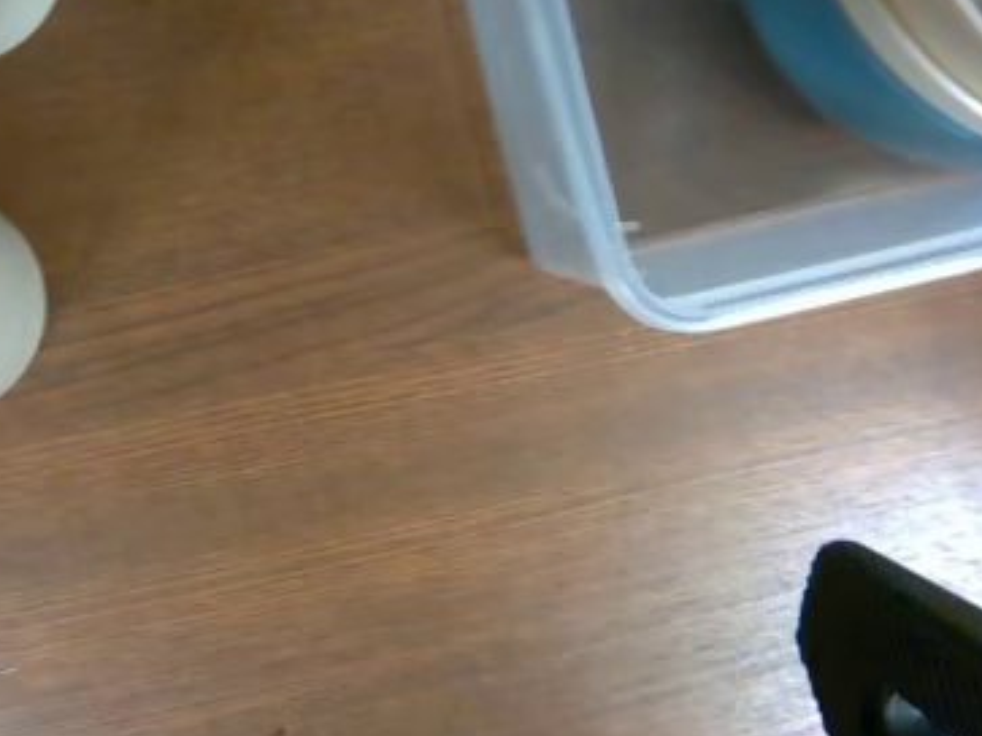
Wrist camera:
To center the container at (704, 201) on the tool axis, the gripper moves 4.0 inches to the right and 1.2 inches down.
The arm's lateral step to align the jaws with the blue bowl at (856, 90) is 5.0 inches to the right.
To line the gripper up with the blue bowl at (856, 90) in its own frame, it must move 0.6 inches up.
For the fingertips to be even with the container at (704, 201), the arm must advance 7.8 inches.
